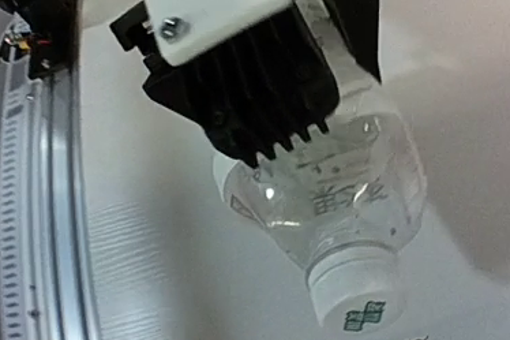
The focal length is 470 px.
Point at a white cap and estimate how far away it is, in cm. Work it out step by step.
Pixel: (355, 284)
Edges: (312, 300), (400, 280)
Apparent span = √((400 - 312)² + (300 - 280)²) = 90 px
Real span ≈ 2.8 cm
Distance from the camera = focal length · real span / apparent span = 470 · 2.8 / 90 = 14.6 cm
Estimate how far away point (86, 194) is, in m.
0.460
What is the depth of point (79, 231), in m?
0.442
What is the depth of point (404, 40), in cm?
46.0
